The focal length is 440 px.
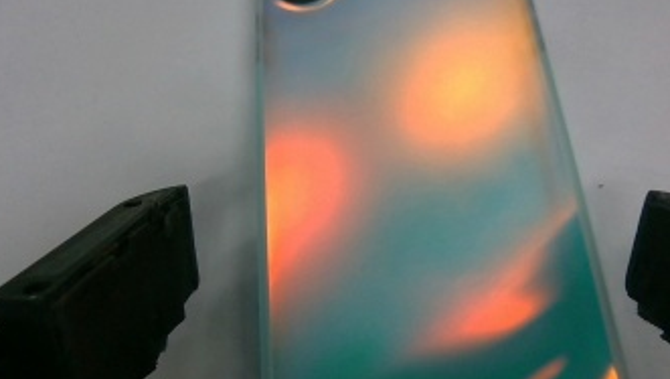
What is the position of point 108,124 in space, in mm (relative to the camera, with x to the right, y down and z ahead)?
(-60, -17, 121)

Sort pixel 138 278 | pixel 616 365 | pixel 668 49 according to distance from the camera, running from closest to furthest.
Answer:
1. pixel 138 278
2. pixel 616 365
3. pixel 668 49

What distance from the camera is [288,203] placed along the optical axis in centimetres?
11.1

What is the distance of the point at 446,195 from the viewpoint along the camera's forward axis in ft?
0.354

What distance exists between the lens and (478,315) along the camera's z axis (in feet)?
0.324

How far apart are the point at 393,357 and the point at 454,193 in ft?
0.136

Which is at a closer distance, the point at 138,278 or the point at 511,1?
the point at 138,278

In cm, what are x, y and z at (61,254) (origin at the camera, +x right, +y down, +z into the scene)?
(-3.9, 0.9, 6.6)

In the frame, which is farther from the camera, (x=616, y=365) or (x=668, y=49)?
(x=668, y=49)

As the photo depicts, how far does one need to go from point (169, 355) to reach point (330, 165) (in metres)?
0.058

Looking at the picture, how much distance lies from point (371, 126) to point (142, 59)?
67mm

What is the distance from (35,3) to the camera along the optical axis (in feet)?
0.442

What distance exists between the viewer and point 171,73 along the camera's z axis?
124 mm

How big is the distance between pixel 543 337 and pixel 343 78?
0.082 m

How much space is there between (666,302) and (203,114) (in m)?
0.112

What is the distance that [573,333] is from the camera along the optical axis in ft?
0.314

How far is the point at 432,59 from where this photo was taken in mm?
120

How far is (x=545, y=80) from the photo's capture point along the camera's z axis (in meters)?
0.115

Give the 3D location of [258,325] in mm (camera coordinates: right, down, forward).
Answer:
(-17, 31, 103)

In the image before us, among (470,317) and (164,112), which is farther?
(164,112)

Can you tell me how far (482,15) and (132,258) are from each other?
10.9 cm

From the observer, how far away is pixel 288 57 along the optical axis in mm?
123

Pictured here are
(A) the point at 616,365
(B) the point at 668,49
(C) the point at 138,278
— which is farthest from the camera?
(B) the point at 668,49
